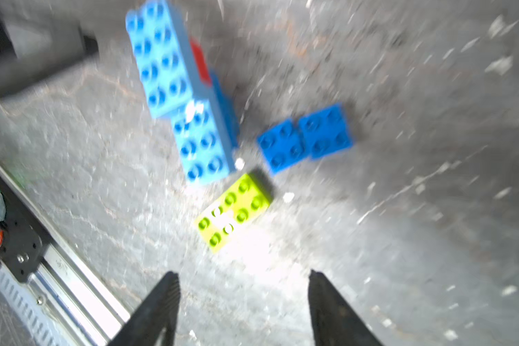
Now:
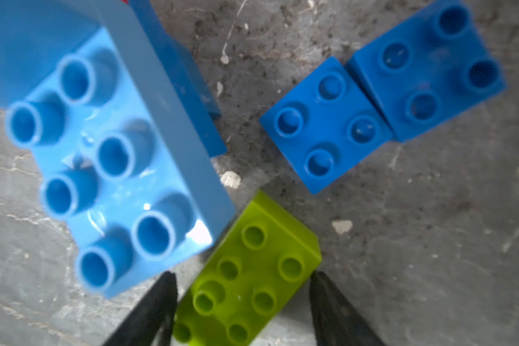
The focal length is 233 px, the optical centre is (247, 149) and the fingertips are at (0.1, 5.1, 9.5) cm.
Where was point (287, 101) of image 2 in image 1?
[268, 132]
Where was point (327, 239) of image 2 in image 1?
[281, 201]
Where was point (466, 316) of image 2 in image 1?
[339, 251]
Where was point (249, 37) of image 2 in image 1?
[260, 98]
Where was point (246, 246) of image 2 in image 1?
[241, 191]
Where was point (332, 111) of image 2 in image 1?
[284, 141]
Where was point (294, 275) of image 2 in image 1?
[259, 207]
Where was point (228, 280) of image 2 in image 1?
[227, 206]
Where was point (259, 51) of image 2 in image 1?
[263, 106]
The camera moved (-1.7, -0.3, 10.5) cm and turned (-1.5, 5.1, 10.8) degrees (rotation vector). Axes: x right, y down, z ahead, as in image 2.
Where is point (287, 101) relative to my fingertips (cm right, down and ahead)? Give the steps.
Same point in image 1: (268, 132)
Lens distortion: small
With the camera's turn undone = (268, 132) rotated by (1.5, -5.1, -10.8) degrees = (243, 124)
Shift in x = 243 - 287 = -44 px
Pixels from centre = 243 - 247 = -4 px
Depth = (focal length * move right - pixels from centre * move ahead) / shift = (233 * (-1.7) - (-4) * 10.5) / (-44) = (-396.1 - (-42)) / (-44) = -354.1 / (-44) = 8.0 cm
Right of the camera = (x - centre x) * depth / focal length = (287 - 247) * 8.0 / 233 = 1.4 cm
Down from the camera = (y - centre y) * depth / focal length = (101 - 149) * 8.0 / 233 = -1.6 cm
Offset = (right, down, depth) - fingertips = (1.4, -1.6, 8.0) - (0.1, 5.1, 9.5) = (1.3, -6.7, -1.5) cm
Between the fingers? no
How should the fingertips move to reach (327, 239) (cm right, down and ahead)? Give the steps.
Same point in image 1: (281, 201)
Lens distortion: small, but non-square pixels can throw off triangulation
Estimated depth ≈ 9.9 cm
Right of the camera ≈ 3.4 cm
Down from the camera ≈ 3.6 cm
Offset = (right, down, depth) - fingertips = (3.4, 3.6, 9.9) - (0.1, 5.1, 9.5) = (3.3, -1.5, 0.4) cm
Between the fingers? maybe
